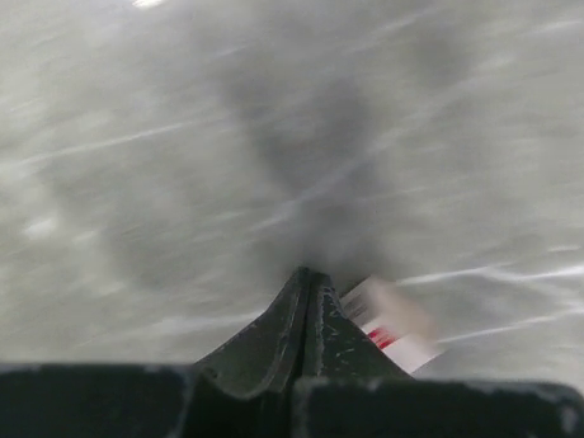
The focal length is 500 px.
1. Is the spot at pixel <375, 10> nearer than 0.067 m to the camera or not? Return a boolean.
false
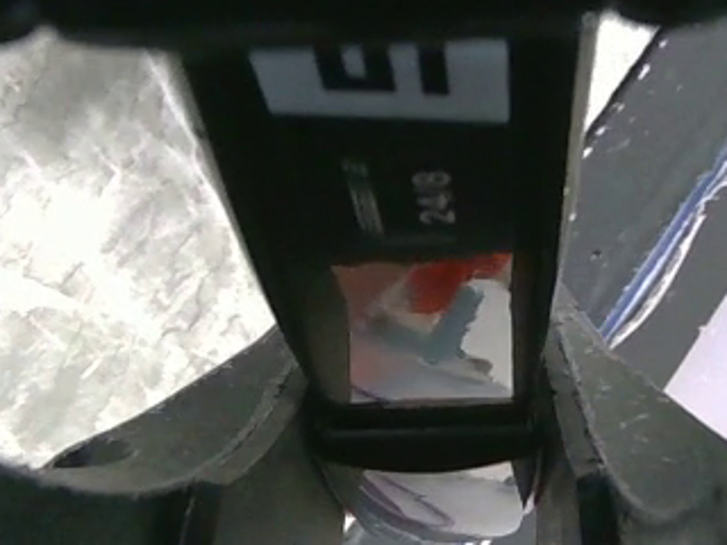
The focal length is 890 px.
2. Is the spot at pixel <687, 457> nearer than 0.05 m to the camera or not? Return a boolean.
false
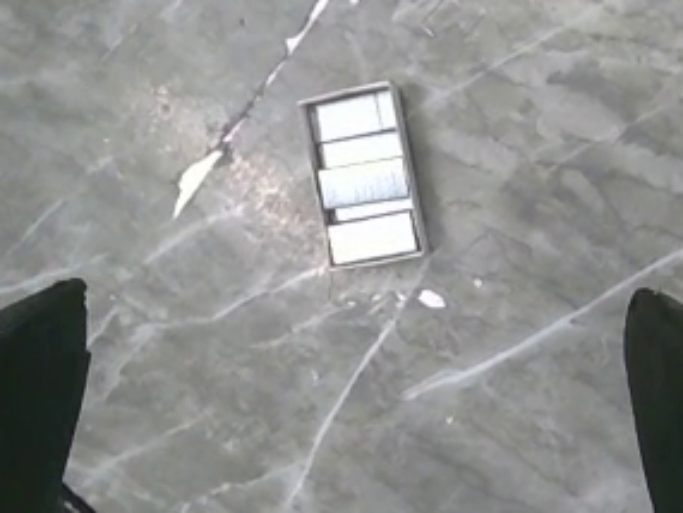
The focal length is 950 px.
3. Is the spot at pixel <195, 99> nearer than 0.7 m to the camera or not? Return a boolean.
true
